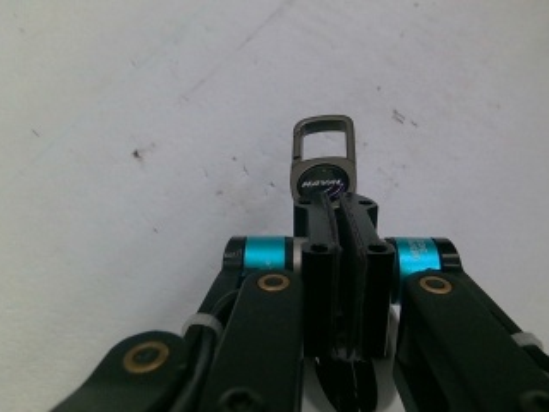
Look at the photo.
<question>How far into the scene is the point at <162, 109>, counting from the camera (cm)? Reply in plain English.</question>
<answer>The picture puts the point at <162, 109> at a depth of 21.4 cm.</answer>
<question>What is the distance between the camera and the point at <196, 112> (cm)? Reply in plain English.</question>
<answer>The picture puts the point at <196, 112> at a depth of 21.3 cm.</answer>
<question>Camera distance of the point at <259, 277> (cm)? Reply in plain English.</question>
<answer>The scene depth at the point at <259, 277> is 7.6 cm.</answer>
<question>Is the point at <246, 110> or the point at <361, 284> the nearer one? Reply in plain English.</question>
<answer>Between the point at <361, 284> and the point at <246, 110>, the nearer to the camera turns out to be the point at <361, 284>.</answer>
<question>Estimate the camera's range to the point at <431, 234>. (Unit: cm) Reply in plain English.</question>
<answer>The point at <431, 234> is at a depth of 18.9 cm.</answer>
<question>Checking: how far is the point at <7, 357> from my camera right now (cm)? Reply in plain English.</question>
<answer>The point at <7, 357> lies at roughly 17.3 cm from the camera.</answer>
